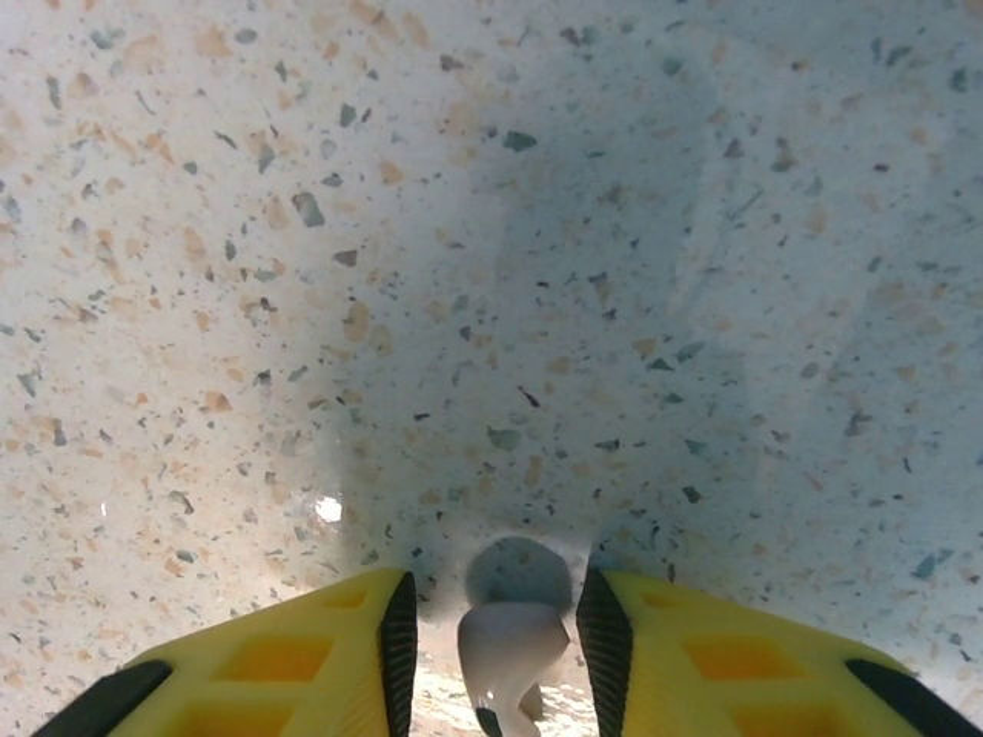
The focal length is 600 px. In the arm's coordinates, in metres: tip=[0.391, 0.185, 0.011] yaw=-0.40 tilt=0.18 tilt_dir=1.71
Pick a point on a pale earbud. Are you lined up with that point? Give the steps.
Pale earbud: at (512, 653)
Going straight down, the gripper lands at: (502, 598)
Gap right in the picture ≈ 0.002 m
Gap up in the picture ≈ -0.002 m
Picture right, in the arm's axes = (cos(yaw), sin(yaw)) = (cos(-0.40), sin(-0.40)) = (0.921, -0.389)
Picture up, in the arm's axes = (-sin(yaw), cos(yaw)) = (0.389, 0.921)
Move = gap right · picture right + gap up · picture up = 0.002 · (0.921, -0.389) + (-0.002) · (0.389, 0.921) = (0.001, -0.003) m
New position = tip + move = (0.391, 0.185) + (0.001, -0.003) = (0.392, 0.182) m
Distance to move = √(0.001² + (-0.003)²) = 0.003 m
Lined up (within 0.02 m)? 0.003 < 0.02, so yes
